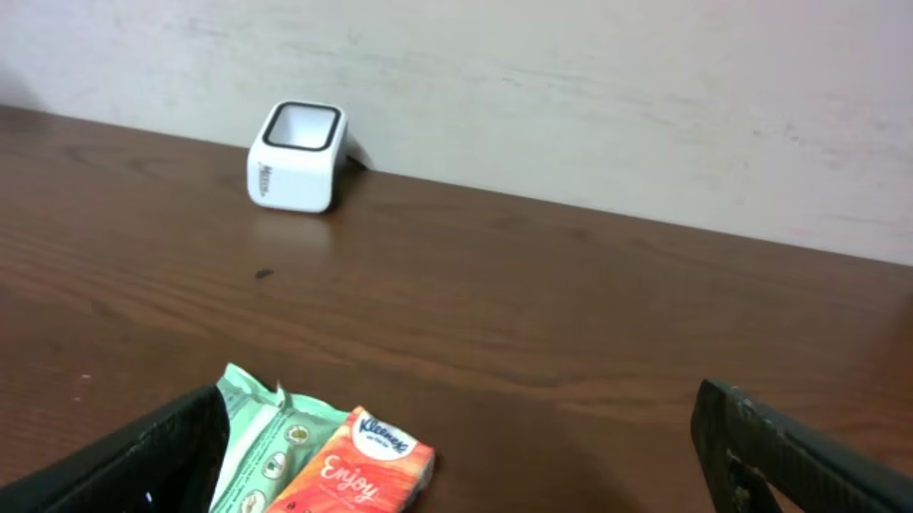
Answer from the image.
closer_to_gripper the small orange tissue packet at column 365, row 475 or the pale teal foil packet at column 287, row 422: the small orange tissue packet
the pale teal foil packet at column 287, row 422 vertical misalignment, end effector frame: down 10.7 cm
